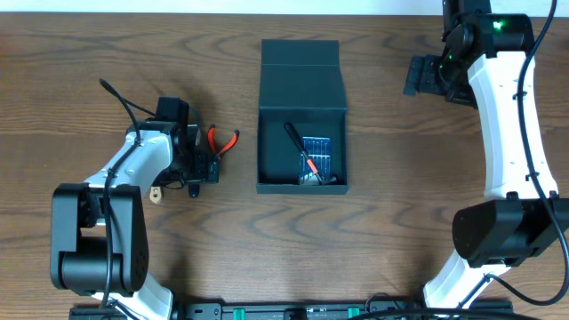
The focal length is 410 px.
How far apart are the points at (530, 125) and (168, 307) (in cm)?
59.4
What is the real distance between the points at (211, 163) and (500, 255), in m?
0.556
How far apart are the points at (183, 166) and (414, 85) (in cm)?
44.7
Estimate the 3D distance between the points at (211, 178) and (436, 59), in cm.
48.2
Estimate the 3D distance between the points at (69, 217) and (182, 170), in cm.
32.9
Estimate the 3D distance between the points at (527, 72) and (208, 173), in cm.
58.8
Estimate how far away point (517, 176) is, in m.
0.450
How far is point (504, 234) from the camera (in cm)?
45.9
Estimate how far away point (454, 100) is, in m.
0.680
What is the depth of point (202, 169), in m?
0.824
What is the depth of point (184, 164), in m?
0.767
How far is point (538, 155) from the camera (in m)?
0.458
